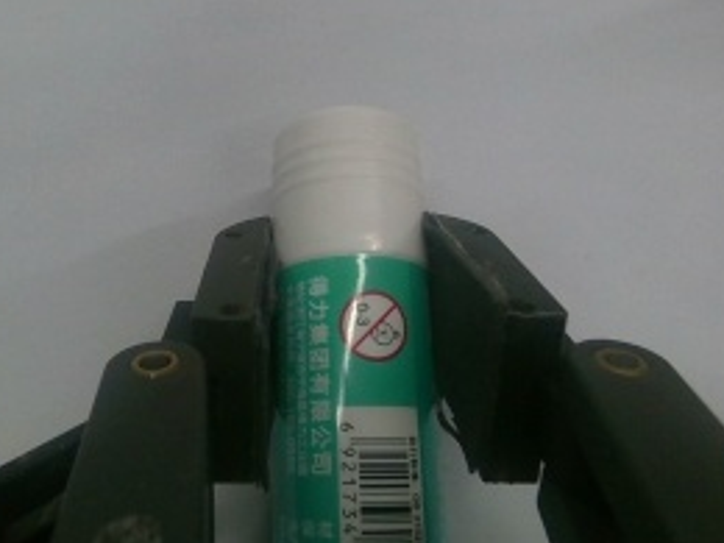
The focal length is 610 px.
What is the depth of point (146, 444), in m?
0.06
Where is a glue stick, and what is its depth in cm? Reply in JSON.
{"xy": [355, 488], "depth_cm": 8.0}
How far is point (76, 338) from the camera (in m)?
0.11
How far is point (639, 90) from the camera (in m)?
0.13
